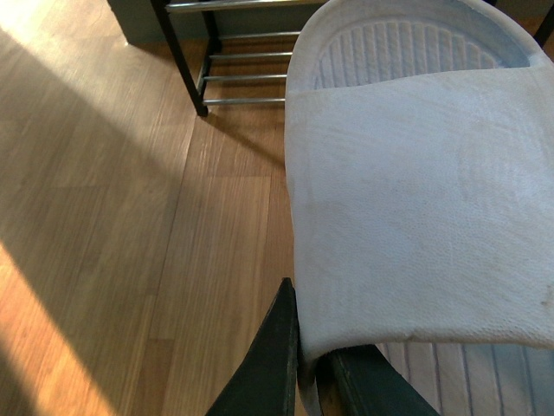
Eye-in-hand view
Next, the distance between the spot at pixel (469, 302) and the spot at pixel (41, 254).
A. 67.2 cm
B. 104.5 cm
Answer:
A. 67.2 cm
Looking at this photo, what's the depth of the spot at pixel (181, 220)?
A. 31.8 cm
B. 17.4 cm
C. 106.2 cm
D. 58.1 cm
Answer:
D. 58.1 cm
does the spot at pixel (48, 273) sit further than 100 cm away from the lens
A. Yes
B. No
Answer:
B. No
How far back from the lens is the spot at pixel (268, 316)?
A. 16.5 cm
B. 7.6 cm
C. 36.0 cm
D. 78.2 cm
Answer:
B. 7.6 cm
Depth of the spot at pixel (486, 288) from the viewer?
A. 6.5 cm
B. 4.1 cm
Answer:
A. 6.5 cm
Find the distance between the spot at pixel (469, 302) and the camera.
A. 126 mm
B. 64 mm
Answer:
B. 64 mm
